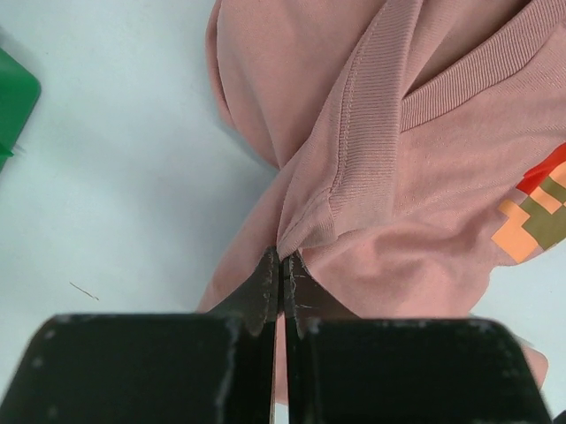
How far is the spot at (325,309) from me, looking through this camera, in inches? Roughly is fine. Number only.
3
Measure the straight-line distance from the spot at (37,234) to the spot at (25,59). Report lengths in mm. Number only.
119
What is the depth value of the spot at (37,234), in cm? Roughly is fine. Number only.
25
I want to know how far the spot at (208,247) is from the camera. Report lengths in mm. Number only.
231
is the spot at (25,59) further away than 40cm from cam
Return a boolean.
false
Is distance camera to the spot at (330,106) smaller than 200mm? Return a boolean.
true
